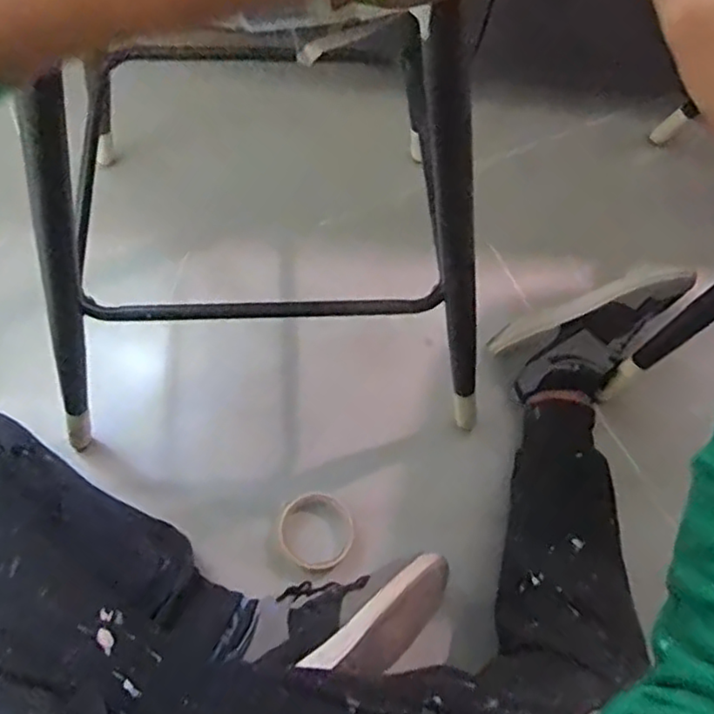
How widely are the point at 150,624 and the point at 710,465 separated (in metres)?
0.520

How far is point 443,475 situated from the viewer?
84.8 centimetres

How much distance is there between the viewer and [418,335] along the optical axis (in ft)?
3.035

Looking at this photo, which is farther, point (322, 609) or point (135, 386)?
point (135, 386)

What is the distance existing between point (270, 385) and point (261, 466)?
0.106 metres

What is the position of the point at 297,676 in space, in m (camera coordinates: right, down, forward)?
(-0.055, 0.295, 0.601)

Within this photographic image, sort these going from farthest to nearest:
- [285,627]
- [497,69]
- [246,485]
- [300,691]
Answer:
[497,69] > [246,485] > [285,627] > [300,691]

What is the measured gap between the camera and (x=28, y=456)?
0.683 metres

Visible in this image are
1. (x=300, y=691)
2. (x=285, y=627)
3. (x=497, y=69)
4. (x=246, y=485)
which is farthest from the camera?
(x=497, y=69)

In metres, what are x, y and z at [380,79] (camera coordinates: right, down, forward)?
(0.035, -0.417, 0.983)

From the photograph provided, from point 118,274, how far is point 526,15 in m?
0.669

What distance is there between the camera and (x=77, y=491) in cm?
66.4

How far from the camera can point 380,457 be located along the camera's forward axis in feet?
2.819

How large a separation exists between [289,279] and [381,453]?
28.4 cm

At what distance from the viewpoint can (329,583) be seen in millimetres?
764

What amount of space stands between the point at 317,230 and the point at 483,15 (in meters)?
0.377

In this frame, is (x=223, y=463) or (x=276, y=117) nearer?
(x=223, y=463)

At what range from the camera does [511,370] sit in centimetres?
85.3

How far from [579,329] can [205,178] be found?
594 mm

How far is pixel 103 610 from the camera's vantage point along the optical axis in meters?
0.609

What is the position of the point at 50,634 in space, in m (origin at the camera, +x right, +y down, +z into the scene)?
(-0.283, 0.257, 0.597)

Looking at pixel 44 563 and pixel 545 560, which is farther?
pixel 545 560

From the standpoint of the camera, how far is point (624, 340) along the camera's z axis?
0.858 metres
